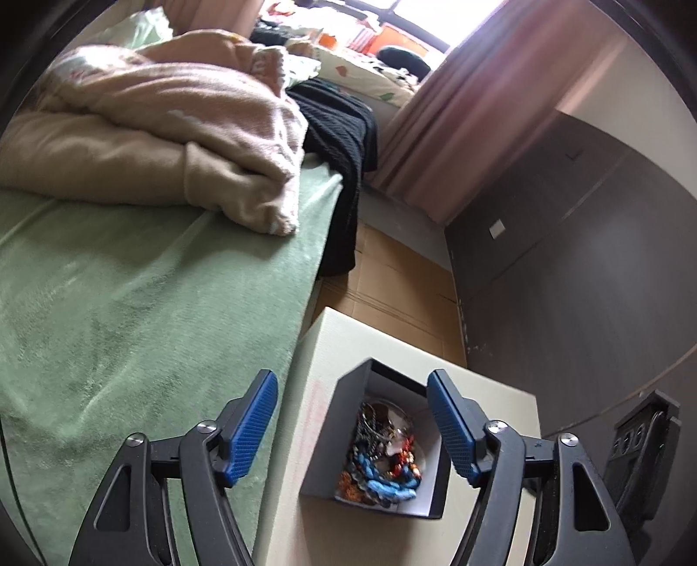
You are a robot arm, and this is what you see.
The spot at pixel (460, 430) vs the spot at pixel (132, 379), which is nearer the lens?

spot at pixel (460, 430)

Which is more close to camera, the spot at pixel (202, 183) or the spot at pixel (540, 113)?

spot at pixel (202, 183)

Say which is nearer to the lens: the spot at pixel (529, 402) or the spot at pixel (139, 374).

spot at pixel (139, 374)

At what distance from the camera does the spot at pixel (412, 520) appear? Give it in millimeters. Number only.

193

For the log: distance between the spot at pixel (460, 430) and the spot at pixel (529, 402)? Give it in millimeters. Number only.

441

